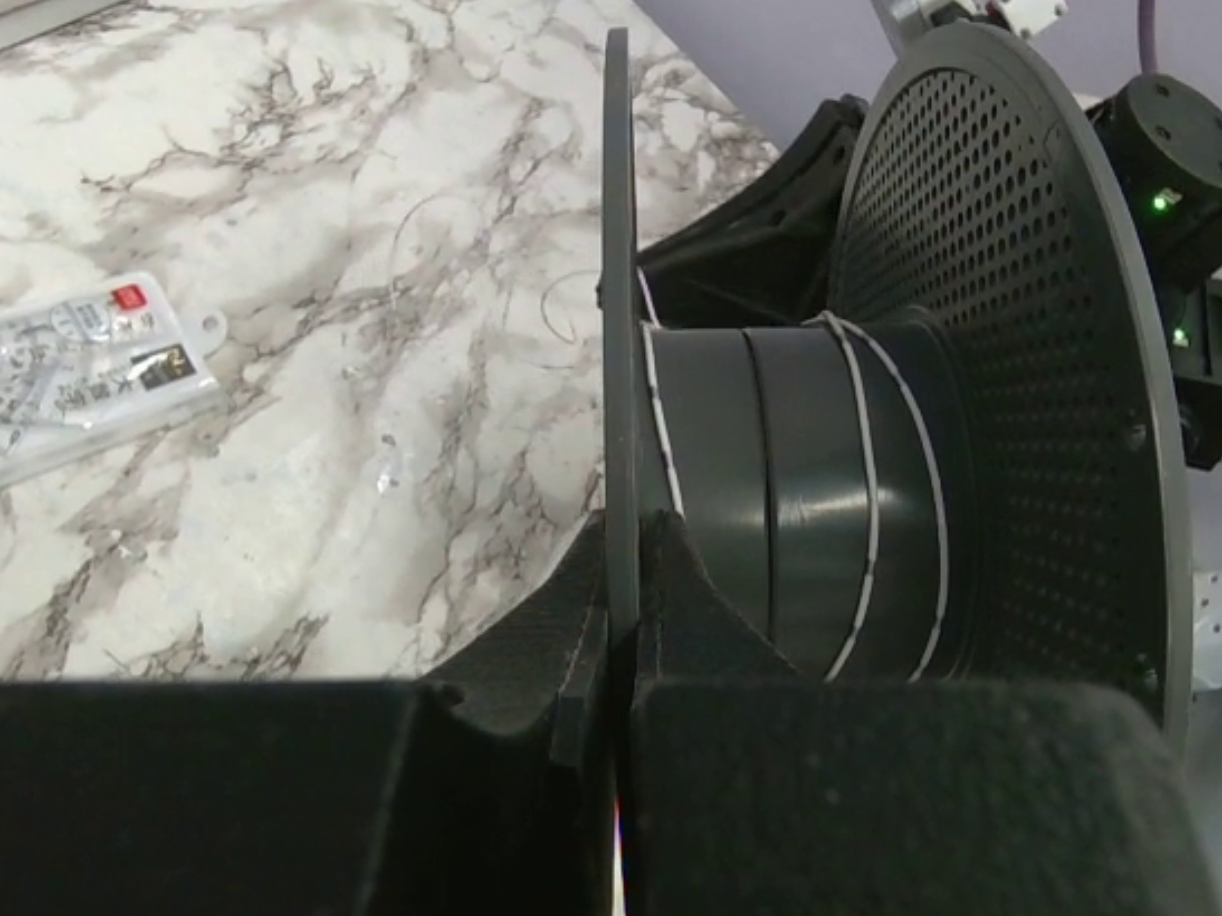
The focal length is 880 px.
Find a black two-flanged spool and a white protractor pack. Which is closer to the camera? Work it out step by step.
Black two-flanged spool: at (988, 262), depth ≈ 14.9 cm
White protractor pack: at (63, 380), depth ≈ 41.8 cm
Depths: 14.9 < 41.8
Answer: black two-flanged spool
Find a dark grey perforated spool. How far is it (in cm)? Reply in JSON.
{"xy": [981, 213], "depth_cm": 15.0}
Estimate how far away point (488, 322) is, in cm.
56.1
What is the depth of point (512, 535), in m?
0.515
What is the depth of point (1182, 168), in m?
0.300
